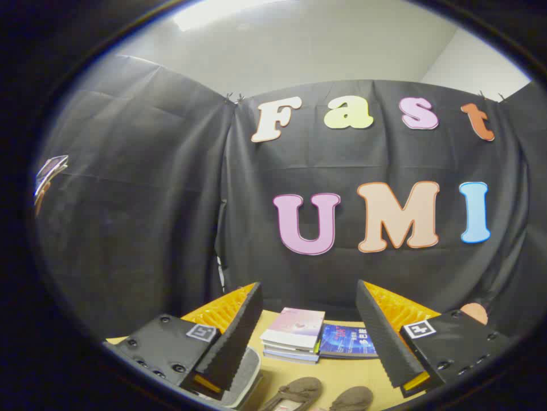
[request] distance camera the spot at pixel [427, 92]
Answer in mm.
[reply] 562 mm
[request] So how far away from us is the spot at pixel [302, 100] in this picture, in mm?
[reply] 891 mm
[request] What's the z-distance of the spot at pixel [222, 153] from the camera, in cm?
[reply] 105.3 cm
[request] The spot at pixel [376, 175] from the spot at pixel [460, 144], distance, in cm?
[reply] 50.4 cm
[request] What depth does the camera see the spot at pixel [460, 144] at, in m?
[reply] 0.488 m
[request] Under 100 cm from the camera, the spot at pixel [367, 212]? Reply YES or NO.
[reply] YES
